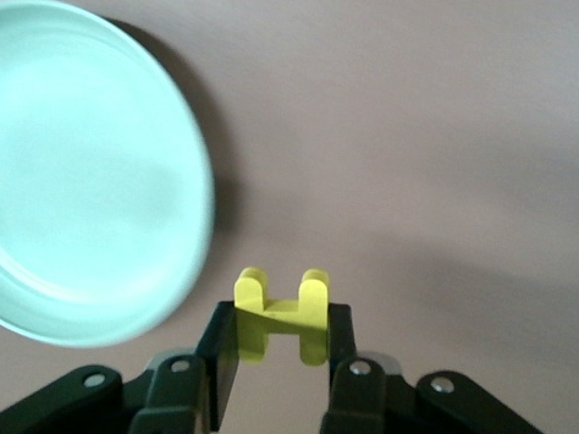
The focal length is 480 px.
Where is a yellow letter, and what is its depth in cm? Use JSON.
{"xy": [280, 311], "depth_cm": 14.9}
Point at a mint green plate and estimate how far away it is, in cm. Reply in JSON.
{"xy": [51, 166], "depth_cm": 28.7}
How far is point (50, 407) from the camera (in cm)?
9.8
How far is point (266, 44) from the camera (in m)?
0.253
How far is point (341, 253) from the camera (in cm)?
26.8
